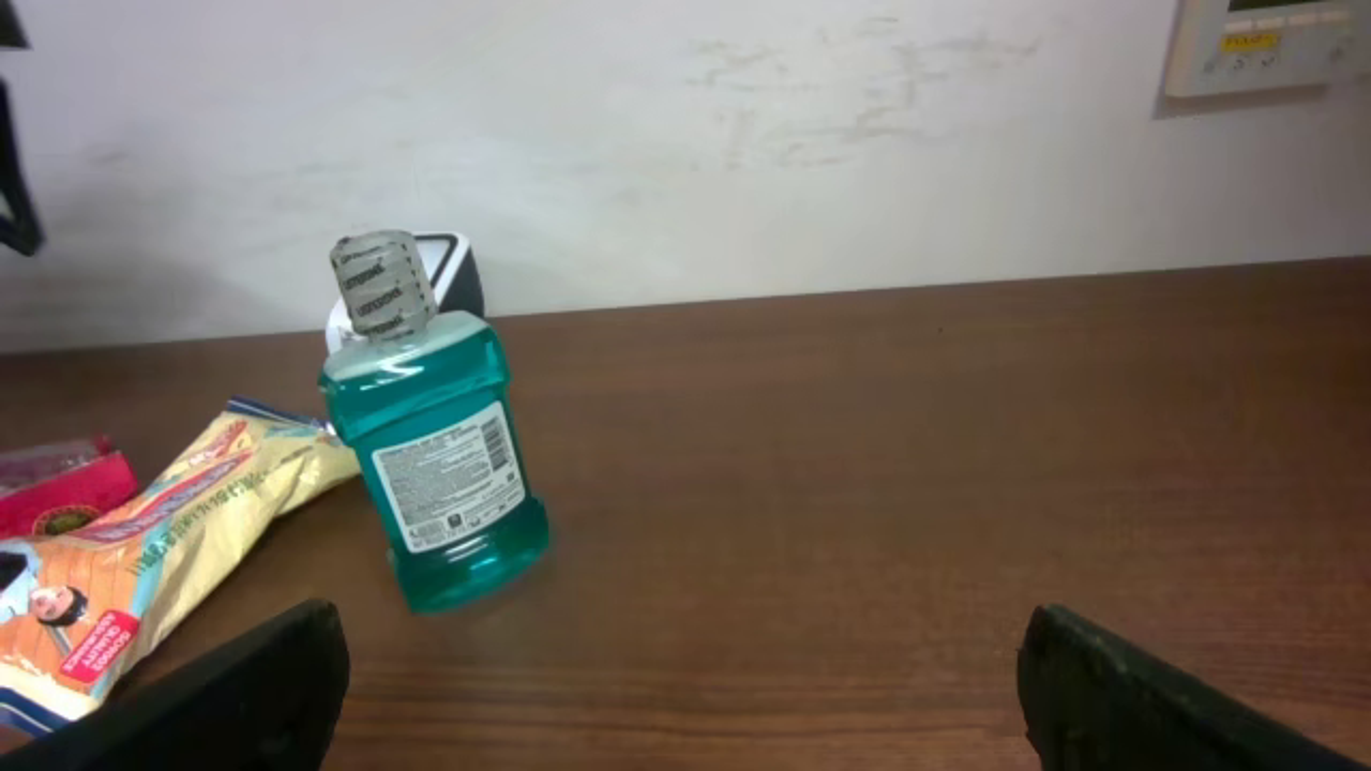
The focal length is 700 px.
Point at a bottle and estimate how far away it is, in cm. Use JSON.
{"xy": [412, 384], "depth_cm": 27.9}
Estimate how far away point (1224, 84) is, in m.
0.518
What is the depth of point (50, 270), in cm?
65.4
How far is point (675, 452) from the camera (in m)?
0.431
